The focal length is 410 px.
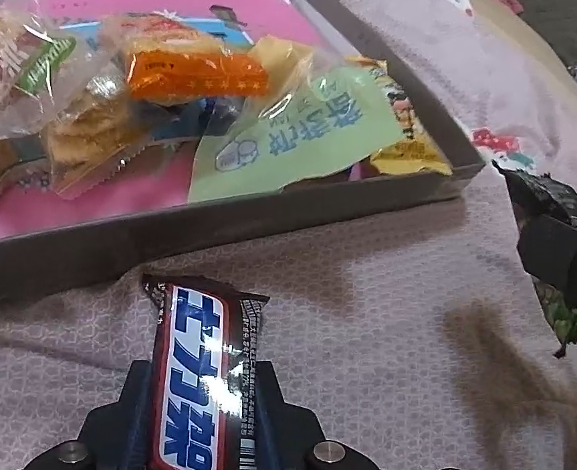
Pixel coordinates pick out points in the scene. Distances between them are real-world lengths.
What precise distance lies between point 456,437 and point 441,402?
16 mm

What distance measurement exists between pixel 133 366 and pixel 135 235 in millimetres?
38

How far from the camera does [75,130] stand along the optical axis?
123 millimetres

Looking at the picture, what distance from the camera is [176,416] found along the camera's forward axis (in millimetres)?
93

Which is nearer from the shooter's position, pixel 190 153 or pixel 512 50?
pixel 190 153

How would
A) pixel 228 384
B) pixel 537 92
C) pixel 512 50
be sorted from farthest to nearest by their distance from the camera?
pixel 512 50
pixel 537 92
pixel 228 384

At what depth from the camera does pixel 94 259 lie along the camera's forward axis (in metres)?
0.113

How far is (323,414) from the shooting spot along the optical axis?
0.128 metres

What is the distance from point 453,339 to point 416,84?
0.152 m

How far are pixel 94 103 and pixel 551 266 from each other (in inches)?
6.32

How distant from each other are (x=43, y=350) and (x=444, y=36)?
16.75 inches

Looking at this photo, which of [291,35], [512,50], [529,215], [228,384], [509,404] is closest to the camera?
[228,384]

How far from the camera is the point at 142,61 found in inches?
4.73

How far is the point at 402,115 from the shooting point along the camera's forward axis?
0.185 m

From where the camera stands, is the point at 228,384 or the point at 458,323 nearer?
the point at 228,384

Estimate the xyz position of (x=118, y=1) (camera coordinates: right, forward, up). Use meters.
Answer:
(-0.105, 0.229, 0.161)

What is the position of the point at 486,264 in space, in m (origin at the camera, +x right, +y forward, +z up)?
(0.109, 0.206, -0.013)

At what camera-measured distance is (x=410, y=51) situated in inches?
12.29

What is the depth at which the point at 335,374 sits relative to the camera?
0.138 meters

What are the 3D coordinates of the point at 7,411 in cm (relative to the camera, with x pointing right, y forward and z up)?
(-7.8, 8.9, -5.0)

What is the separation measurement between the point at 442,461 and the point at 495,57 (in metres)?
0.468

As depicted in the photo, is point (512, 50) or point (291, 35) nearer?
point (291, 35)

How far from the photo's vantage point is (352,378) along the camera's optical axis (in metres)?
0.139
